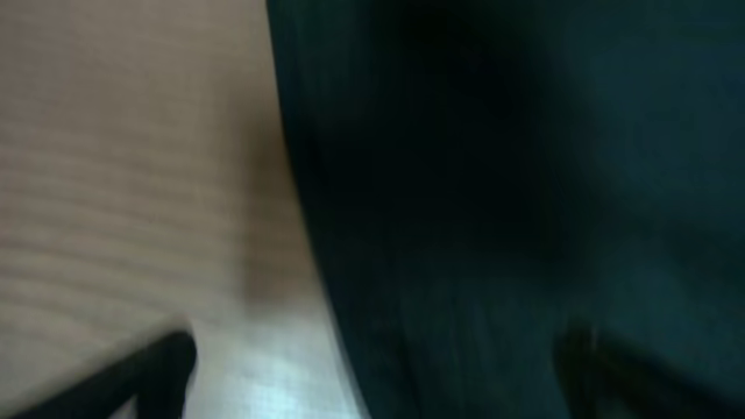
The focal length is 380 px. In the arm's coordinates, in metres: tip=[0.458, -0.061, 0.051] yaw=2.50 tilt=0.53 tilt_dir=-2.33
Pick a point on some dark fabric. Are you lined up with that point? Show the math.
Dark fabric: at (513, 129)
Where the gripper would land: (363, 302)
Gap right in the image ≈ 0.062 m
Gap up in the image ≈ 0.072 m
Image right, in the arm's axes = (cos(yaw), sin(yaw)) = (cos(2.50), sin(2.50)) = (-0.801, 0.598)
Image up, in the arm's axes = (-sin(yaw), cos(yaw)) = (-0.598, -0.801)
Move = gap right × image right + gap up × image up = 0.062 × (-0.801, 0.598) + 0.072 × (-0.598, -0.801) = (-0.093, -0.021) m
New position = tip + move = (0.458, -0.061) + (-0.093, -0.021) = (0.365, -0.082) m
Length of the move = √((-0.093)² + (-0.021)²) = 0.095 m
Lined up (within 0.02 m)? 0.095 ≥ 0.02, so no
